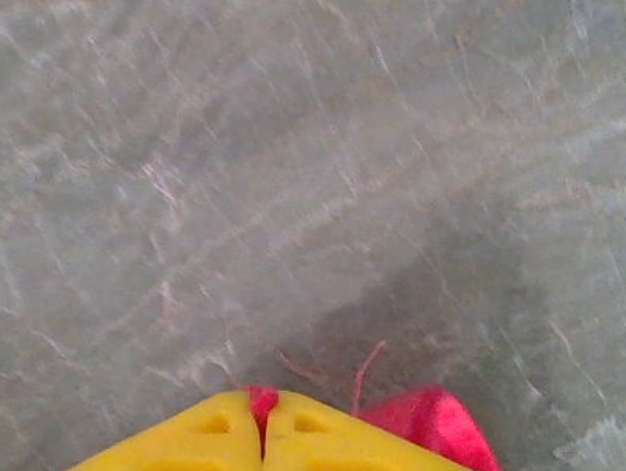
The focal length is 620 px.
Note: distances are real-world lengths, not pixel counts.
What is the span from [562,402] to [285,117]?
12.6 centimetres

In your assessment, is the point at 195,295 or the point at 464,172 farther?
the point at 195,295

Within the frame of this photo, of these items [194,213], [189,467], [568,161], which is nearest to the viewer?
[189,467]

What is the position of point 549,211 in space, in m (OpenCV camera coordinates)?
(0.072, -0.008, 0.194)

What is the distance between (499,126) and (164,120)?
0.387 feet

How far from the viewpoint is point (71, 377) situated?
0.775 ft

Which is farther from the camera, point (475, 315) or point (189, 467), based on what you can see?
point (475, 315)

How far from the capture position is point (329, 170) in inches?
8.28

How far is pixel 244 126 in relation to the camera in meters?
0.217

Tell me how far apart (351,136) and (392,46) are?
0.033 meters

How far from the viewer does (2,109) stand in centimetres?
24.3

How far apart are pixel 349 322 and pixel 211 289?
5.1 cm

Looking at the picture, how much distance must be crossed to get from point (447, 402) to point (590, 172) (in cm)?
8.3

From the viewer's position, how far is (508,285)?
19.8cm

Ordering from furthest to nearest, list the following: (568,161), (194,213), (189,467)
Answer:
(194,213), (568,161), (189,467)

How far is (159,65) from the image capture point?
225 millimetres

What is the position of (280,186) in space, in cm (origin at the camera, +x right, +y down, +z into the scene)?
(-1.2, -1.7, 21.4)

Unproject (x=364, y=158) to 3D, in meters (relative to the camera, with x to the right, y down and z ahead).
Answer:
(0.017, -0.026, 0.207)

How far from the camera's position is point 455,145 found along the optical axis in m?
0.200

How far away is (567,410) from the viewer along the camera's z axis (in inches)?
7.67

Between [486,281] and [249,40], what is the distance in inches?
4.56

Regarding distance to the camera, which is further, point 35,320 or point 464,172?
point 35,320

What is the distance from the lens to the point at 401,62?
0.669ft
